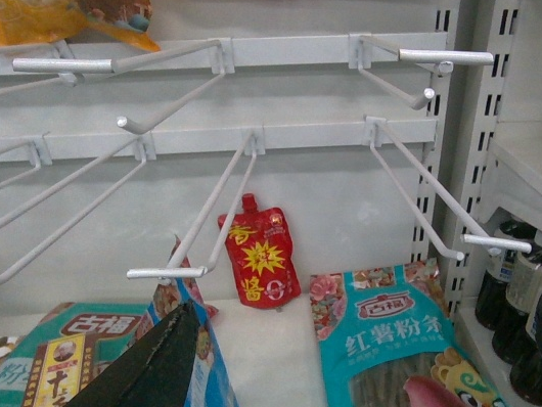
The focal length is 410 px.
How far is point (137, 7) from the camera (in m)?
0.379
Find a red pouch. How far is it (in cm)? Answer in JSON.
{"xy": [260, 243], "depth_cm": 58.5}
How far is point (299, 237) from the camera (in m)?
0.603
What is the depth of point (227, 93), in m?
0.477
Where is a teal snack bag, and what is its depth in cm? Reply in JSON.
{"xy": [407, 399], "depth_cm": 42.8}
